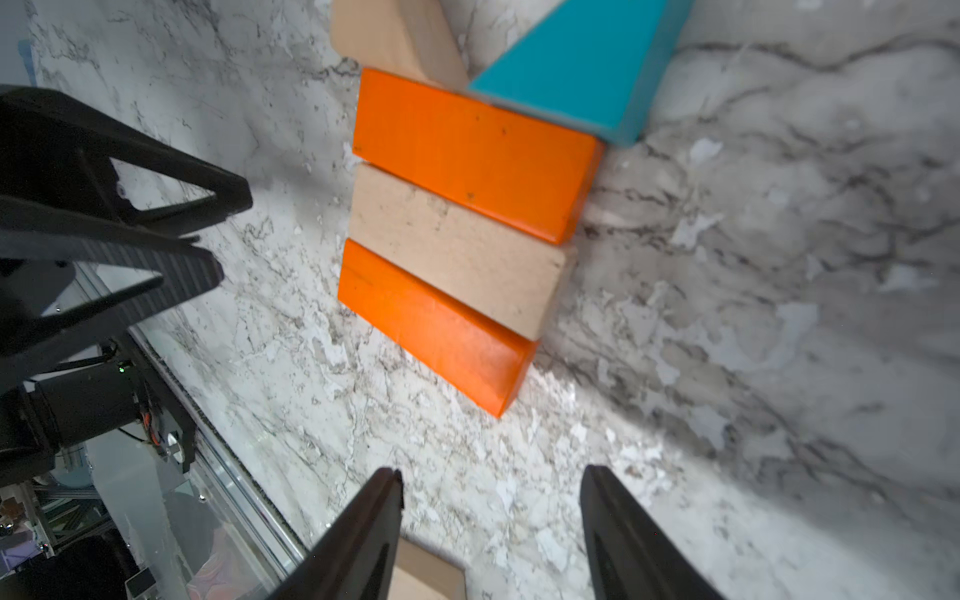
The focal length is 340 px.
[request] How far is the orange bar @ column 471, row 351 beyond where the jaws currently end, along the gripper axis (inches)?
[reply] 1.5 in along the approach axis.
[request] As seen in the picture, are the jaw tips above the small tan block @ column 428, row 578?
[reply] Yes.
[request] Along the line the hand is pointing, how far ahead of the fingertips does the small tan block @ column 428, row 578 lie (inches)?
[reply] 1.1 in forward.
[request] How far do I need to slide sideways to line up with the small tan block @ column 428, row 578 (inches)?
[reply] My estimate is 1.1 in left.
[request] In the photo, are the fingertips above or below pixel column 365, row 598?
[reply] The fingertips appear above pixel column 365, row 598 in the photo.
